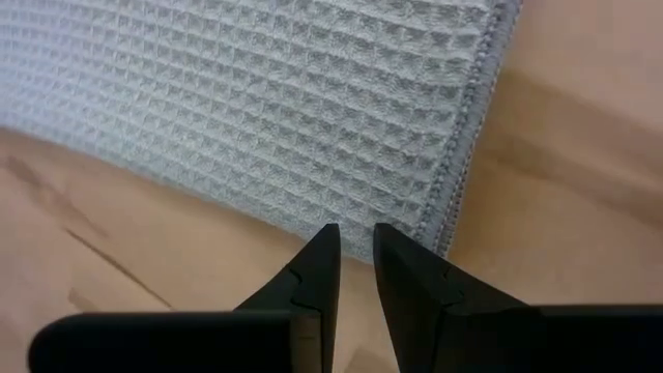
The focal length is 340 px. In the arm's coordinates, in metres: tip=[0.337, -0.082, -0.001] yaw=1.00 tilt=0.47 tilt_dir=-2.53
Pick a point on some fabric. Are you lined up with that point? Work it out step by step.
Fabric: pixel (293, 107)
Going straight down, the gripper lands at: (365, 239)
Error right in the image ≈ -0.027 m
Error up in the image ≈ 0.042 m
Image right, in the arm's axes = (cos(yaw), sin(yaw)) = (cos(1.00), sin(1.00)) = (0.540, 0.841)
Image up, in the arm's axes = (-sin(yaw), cos(yaw)) = (-0.841, 0.540)
Move = error right × image right + error up × image up = -0.027 × (0.540, 0.841) + 0.042 × (-0.841, 0.540) = (-0.050, 0.000) m
Target = tip + move = (0.337, -0.082) + (-0.050, 0.000) = (0.287, -0.082) m
Distance to move = √((-0.050)² + 0.000²) = 0.050 m
Lined up (within 0.02 m)? 0.050 ≥ 0.02, so no
